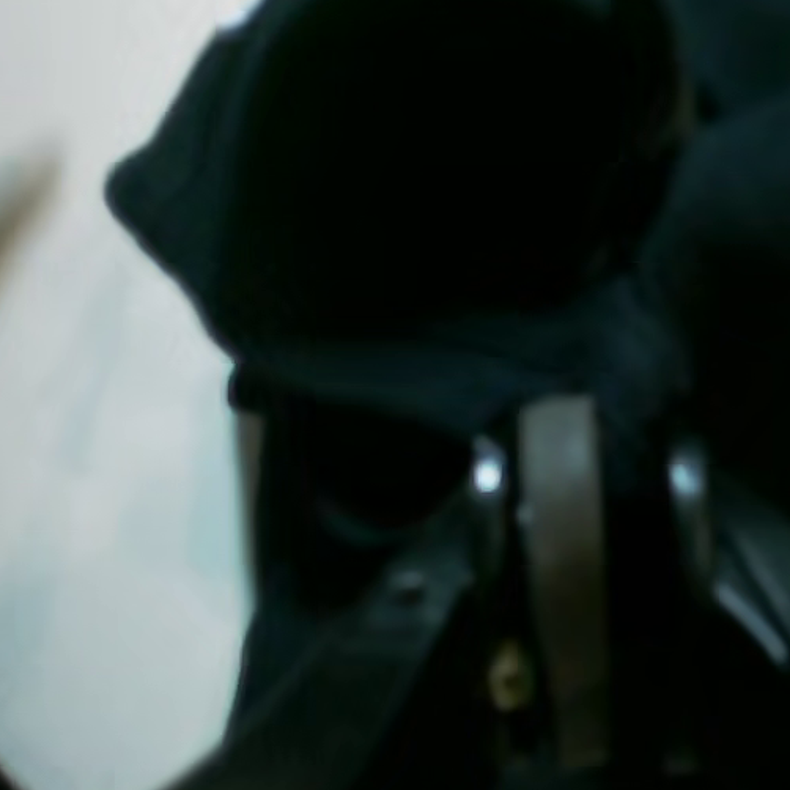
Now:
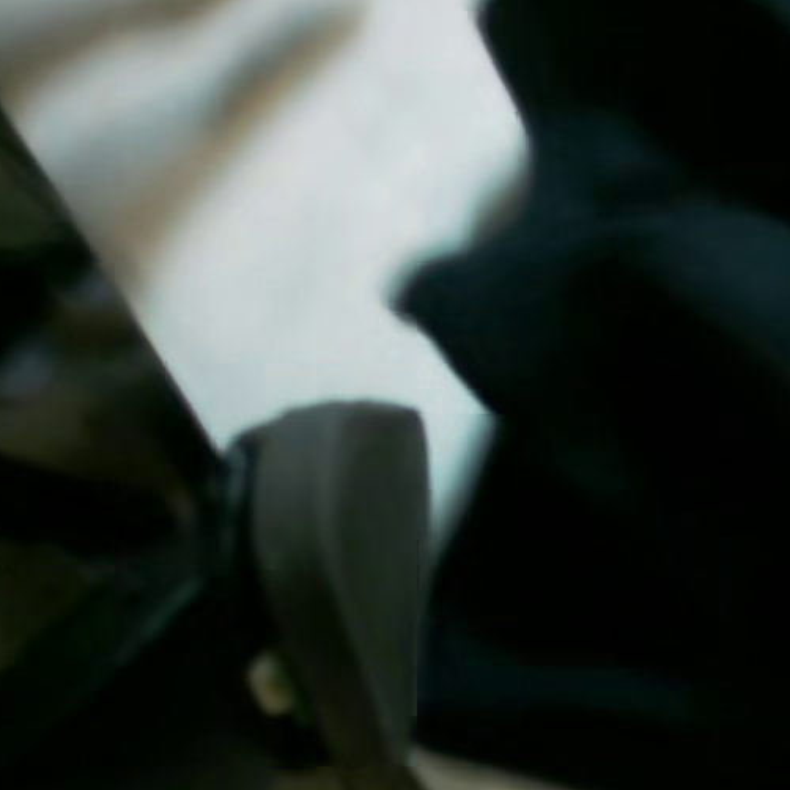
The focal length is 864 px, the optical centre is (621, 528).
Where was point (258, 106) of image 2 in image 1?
out of view
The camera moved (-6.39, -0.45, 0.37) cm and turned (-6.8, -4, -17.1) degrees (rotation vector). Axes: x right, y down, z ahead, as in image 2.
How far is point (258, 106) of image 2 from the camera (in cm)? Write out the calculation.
Match in image 1: out of view, so can't triangulate
Depth ~ 25.5 cm
